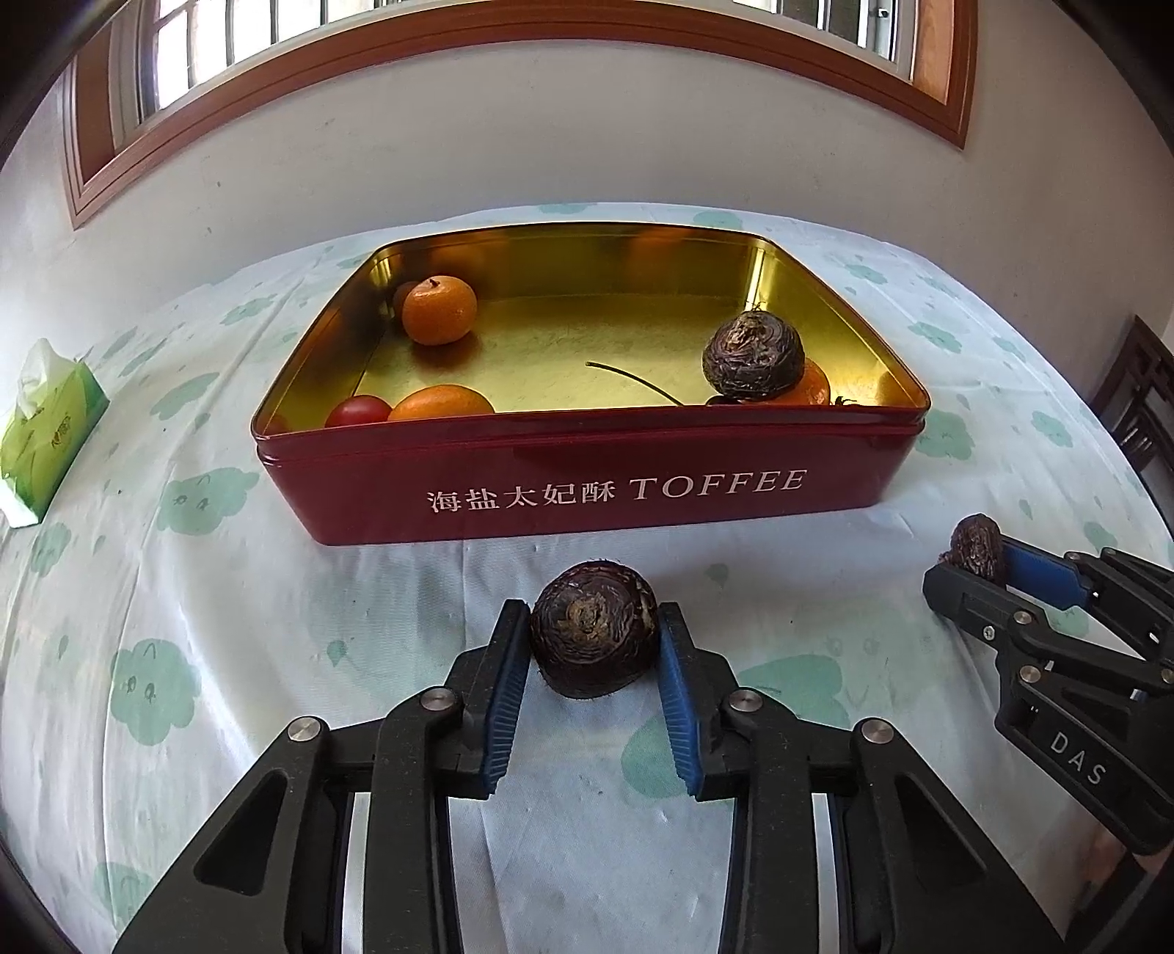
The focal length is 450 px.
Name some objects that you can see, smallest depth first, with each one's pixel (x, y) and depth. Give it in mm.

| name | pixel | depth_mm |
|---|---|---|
| small orange fruit | [439, 401] | 143 |
| red cherry tomato | [356, 409] | 151 |
| small orange fruit | [813, 388] | 159 |
| small orange fruit | [440, 310] | 207 |
| red toffee tin | [588, 340] | 229 |

